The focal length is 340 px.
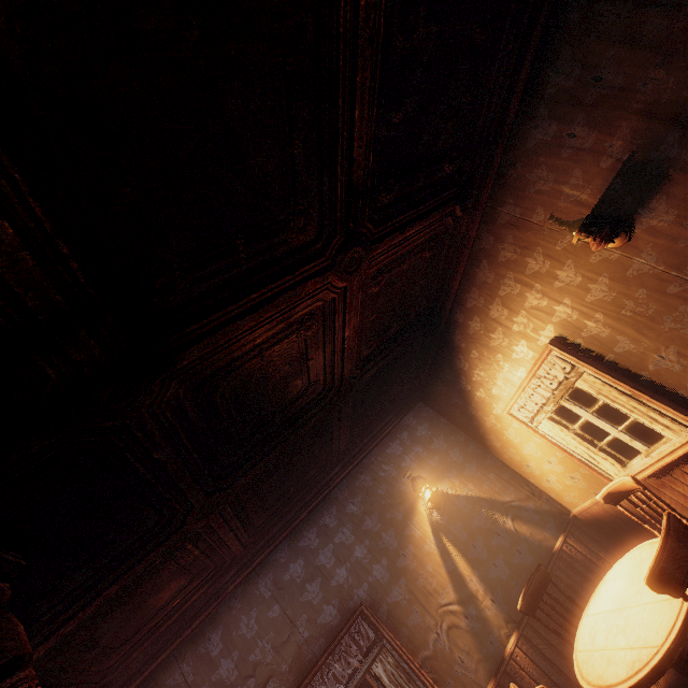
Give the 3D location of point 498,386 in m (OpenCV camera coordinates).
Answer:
(2.29, 0.63, 5.11)

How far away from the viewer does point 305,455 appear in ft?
14.5

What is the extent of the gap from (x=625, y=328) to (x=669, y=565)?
2257 mm

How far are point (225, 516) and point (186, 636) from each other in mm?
1899

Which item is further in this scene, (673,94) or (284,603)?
(284,603)

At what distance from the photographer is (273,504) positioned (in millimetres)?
4504

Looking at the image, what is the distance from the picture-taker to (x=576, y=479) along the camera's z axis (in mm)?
4980

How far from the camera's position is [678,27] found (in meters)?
2.34

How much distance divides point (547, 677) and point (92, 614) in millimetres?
4936

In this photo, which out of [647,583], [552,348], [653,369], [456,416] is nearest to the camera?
[647,583]

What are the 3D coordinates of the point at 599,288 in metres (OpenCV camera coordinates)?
(2.60, -0.56, 3.50)

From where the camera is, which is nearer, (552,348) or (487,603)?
(552,348)

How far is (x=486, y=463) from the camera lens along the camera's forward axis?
19.3ft

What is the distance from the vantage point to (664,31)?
7.83 feet

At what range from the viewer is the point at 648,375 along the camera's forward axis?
359 cm

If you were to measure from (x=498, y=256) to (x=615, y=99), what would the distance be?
5.43 feet

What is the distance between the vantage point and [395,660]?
4.15 meters

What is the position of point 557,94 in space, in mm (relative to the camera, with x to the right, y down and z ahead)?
(1832, -2146, 2953)

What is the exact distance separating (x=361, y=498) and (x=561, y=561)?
9.61 ft

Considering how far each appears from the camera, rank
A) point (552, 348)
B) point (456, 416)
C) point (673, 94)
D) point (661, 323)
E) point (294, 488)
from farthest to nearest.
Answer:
1. point (456, 416)
2. point (294, 488)
3. point (552, 348)
4. point (661, 323)
5. point (673, 94)

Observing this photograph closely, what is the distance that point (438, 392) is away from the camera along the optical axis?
6188 millimetres

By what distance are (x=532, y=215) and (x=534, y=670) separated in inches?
207

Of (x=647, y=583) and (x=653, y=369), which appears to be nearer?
(x=647, y=583)
